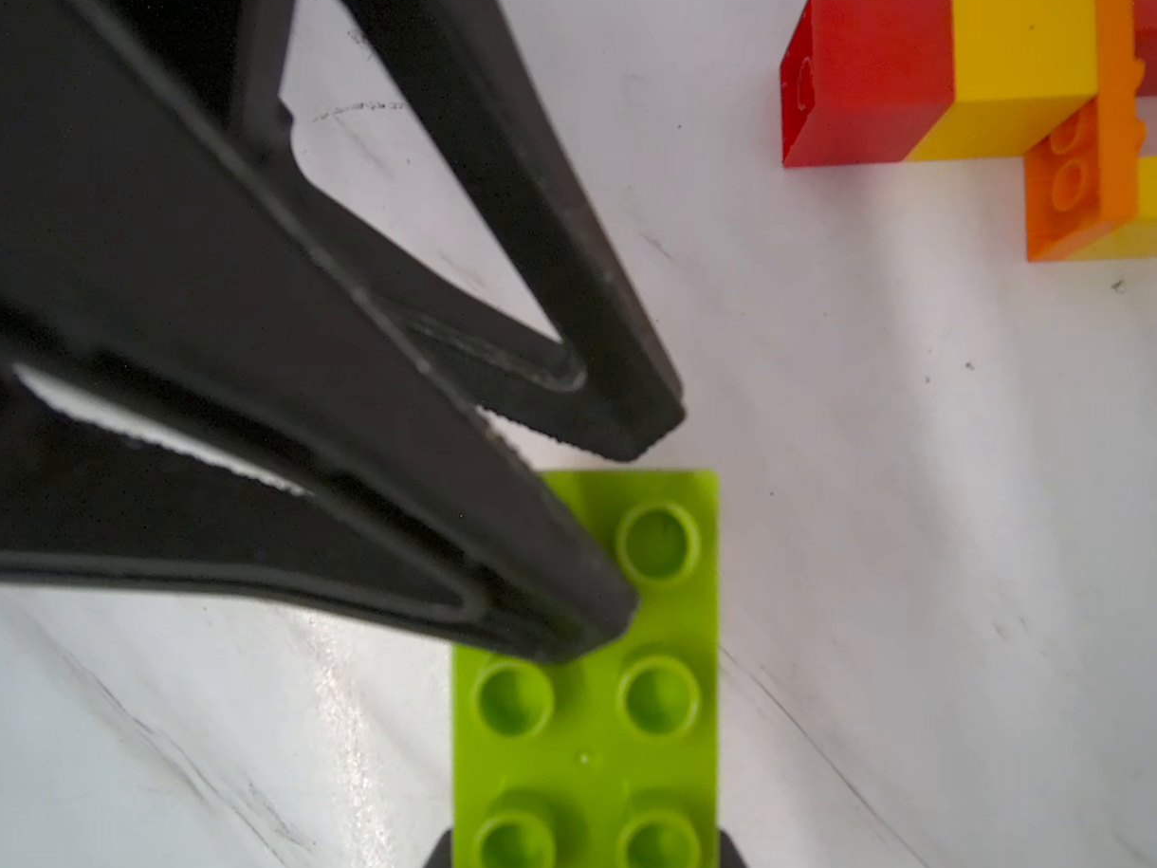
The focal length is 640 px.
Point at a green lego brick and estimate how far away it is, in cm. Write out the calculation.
Location: (580, 743)
Endpoints: (453, 758), (716, 757)
Span in the image = √((716 − 453)² + (758 − 757)²) = 263 px
True span ≈ 3.1 cm
Distance = focal length × true span / span in the image = 640 × 3.1 / 263 = 7.5 cm
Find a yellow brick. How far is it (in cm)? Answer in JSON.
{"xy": [1023, 20], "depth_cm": 17.4}
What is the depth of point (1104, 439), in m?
0.203
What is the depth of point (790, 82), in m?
0.194
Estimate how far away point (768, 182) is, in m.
0.207
